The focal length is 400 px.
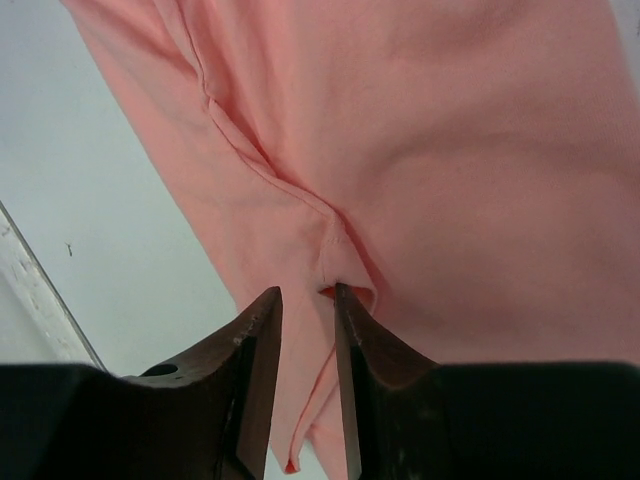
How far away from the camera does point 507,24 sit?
110mm

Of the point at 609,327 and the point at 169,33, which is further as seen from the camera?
the point at 169,33

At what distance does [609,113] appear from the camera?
110mm

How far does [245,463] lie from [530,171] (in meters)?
0.114

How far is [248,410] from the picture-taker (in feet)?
0.293

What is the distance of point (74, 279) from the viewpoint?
1.161 ft

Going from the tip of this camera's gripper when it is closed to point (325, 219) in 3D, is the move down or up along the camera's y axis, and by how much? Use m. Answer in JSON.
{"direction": "up", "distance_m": 0.029}

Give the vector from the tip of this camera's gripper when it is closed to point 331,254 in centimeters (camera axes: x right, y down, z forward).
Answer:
(0.9, -1.5, 0.8)

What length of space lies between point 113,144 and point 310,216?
0.167 meters

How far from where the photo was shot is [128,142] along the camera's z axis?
24.3 centimetres

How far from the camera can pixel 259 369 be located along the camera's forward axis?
104 millimetres

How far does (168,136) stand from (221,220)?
51 millimetres

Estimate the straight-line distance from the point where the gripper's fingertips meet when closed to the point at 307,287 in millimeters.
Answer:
25

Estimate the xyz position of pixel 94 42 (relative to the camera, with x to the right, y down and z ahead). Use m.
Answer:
(-0.119, -0.104, 0.204)

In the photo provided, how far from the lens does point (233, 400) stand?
7.6cm

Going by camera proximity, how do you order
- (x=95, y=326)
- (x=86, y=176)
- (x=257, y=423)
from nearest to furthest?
(x=257, y=423) → (x=86, y=176) → (x=95, y=326)

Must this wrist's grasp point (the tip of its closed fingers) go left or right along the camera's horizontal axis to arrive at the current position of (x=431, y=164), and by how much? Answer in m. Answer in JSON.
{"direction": "right", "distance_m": 0.042}

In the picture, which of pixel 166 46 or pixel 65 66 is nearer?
pixel 166 46

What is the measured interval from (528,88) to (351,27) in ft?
0.190

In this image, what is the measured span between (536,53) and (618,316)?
0.086 metres

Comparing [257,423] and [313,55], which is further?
[313,55]

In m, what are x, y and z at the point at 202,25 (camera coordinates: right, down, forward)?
(-0.048, -0.088, 0.158)

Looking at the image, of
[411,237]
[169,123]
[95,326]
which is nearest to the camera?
[411,237]

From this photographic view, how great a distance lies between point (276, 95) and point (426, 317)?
10.6cm

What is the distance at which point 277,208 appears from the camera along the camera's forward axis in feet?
0.546

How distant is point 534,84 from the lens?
0.112 meters

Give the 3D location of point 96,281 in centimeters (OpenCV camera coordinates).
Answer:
(-19.1, 3.3, 33.3)
